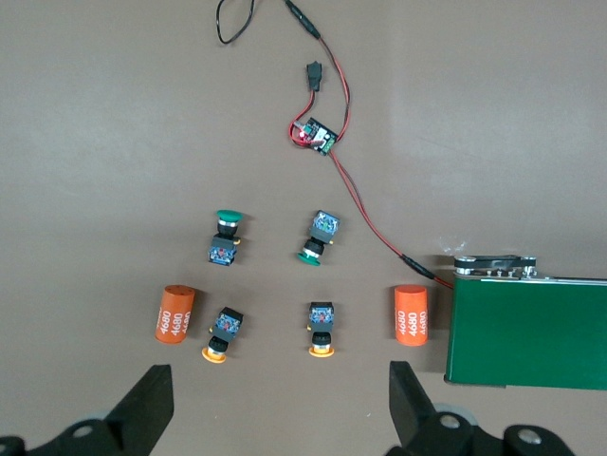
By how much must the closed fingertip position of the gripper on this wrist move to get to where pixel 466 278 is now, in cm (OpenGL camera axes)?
(22.6, -0.1, -33.0)

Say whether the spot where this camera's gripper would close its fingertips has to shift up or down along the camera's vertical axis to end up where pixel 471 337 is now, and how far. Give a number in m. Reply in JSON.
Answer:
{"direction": "down", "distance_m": 0.083}

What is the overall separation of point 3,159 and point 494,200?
0.753 meters

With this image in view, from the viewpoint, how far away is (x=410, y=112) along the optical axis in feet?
1.745

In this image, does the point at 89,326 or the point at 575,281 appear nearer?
the point at 575,281

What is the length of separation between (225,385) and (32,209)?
416mm

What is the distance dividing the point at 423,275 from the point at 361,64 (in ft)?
1.070

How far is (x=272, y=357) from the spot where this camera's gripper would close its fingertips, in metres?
0.455

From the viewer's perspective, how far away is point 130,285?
1.928 ft

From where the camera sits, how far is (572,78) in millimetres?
515

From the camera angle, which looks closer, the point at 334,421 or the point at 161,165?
the point at 161,165

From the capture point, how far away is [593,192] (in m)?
0.535

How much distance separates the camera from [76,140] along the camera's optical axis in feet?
1.830

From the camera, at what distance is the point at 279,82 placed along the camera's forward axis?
0.534m

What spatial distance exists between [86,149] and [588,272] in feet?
2.583

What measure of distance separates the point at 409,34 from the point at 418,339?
436 millimetres

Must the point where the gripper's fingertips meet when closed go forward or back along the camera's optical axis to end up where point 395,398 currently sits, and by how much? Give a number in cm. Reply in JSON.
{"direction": "back", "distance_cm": 2.2}

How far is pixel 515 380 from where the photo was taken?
505 mm

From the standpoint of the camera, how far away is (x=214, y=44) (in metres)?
0.531

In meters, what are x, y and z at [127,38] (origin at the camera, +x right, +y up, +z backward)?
(-0.263, 0.284, -0.535)

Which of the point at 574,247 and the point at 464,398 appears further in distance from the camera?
the point at 464,398

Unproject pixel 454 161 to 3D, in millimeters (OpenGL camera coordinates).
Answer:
(218, 103, -539)

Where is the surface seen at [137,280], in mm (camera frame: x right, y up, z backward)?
(-270, -78, -586)

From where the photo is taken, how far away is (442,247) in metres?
0.557

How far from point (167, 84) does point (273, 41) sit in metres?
0.169
